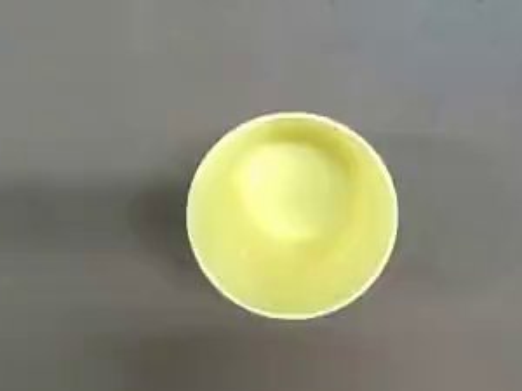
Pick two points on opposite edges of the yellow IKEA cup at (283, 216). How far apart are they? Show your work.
True size ≈ 7.6 cm
Edge pixels: (187, 216), (397, 216)
Size in the image = 397 − 187 = 210 px
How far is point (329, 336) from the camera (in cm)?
33.6
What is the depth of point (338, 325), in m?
0.335
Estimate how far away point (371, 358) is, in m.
0.339
